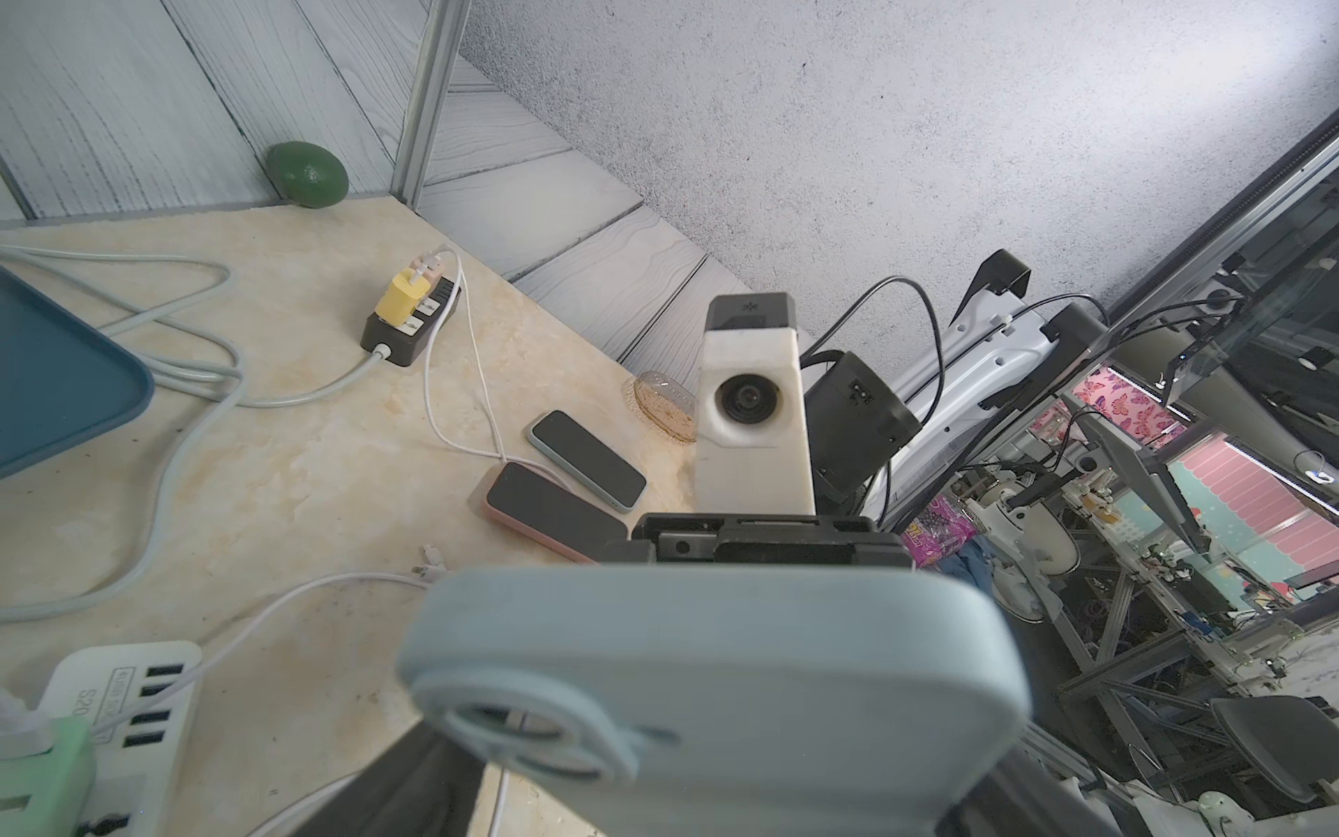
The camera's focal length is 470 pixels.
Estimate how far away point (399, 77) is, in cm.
57.0
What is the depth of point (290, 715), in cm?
25.2
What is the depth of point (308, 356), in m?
0.366
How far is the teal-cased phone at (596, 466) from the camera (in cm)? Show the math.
Physical span ≈ 11.3 cm
Edge pixels: (536, 419), (638, 500)
Apparent span = √((638 - 536)² + (500 - 419)²) = 130 px
Distance = focal length · physical span / apparent span = 470 · 11.3 / 130 = 40.9 cm
